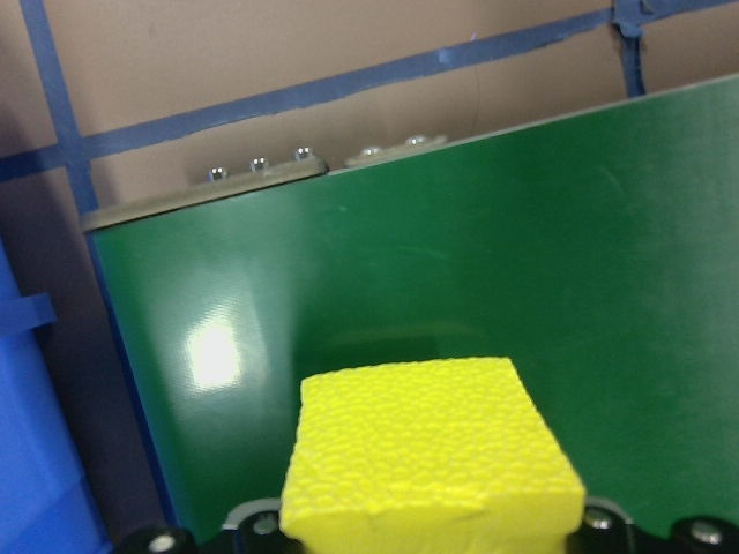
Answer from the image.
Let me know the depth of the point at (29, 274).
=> approx. 9.4 inches
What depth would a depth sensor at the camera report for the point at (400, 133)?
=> approx. 9.1 inches
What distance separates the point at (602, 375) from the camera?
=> approx. 6.7 inches
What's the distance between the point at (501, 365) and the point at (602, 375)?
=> approx. 1.5 inches
